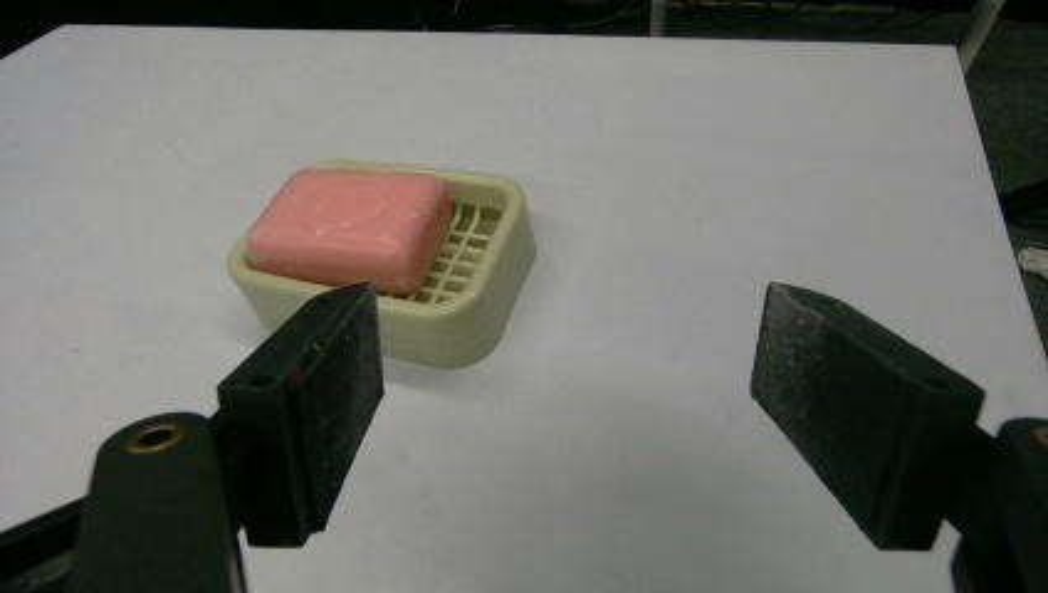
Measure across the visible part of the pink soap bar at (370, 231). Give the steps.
Actual size ~ 7.9 cm
Endpoints: (253, 227), (444, 234)
Size in the image = sqrt((444 - 253)**2 + (234 - 227)**2) = 191 px
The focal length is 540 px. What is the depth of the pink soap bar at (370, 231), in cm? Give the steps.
Depth = focal length * actual size / size in the image = 540 * 7.9 / 191 = 22.3 cm
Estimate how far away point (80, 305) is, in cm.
27.5
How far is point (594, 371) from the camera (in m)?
0.211
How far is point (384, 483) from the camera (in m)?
0.193
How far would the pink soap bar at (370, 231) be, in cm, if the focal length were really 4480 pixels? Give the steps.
Depth = focal length * actual size / size in the image = 4480 * 7.9 / 191 = 185.3 cm
